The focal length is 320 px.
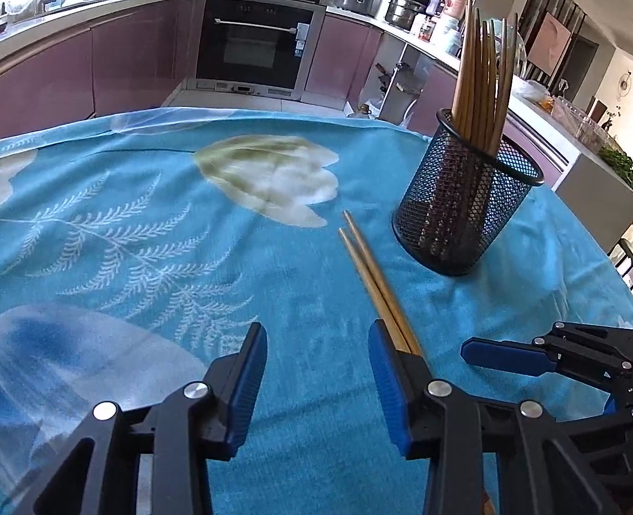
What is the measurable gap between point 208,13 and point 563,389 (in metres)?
2.443

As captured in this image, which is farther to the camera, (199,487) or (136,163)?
(136,163)

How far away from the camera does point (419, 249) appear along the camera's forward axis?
8.90 inches

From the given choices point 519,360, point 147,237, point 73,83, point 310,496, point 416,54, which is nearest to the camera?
point 310,496

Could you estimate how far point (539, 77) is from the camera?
2.560 meters

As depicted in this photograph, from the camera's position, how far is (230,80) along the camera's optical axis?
2033 mm

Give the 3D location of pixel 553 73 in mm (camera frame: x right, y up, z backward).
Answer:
(2859, 2178, -2497)

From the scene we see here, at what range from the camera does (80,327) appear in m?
0.128

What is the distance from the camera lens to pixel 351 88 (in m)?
2.162

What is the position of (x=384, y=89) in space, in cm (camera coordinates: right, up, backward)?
(40.1, 98.2, -164.5)

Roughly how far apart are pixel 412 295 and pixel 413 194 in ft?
0.242

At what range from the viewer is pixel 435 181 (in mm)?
198

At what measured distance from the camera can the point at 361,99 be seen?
1991 millimetres

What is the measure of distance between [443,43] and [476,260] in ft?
4.804

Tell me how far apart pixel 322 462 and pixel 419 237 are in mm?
164

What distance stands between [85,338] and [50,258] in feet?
0.213

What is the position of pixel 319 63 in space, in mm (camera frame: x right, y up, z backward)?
(20, 1418, -2010)

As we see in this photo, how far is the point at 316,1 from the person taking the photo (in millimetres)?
1929

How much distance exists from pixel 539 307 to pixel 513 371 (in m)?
0.107

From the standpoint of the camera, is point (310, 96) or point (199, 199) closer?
point (199, 199)

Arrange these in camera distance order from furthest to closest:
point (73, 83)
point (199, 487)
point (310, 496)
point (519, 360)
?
point (73, 83), point (519, 360), point (310, 496), point (199, 487)

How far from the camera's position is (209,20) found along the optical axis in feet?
5.353

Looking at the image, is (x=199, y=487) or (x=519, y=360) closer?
(x=199, y=487)
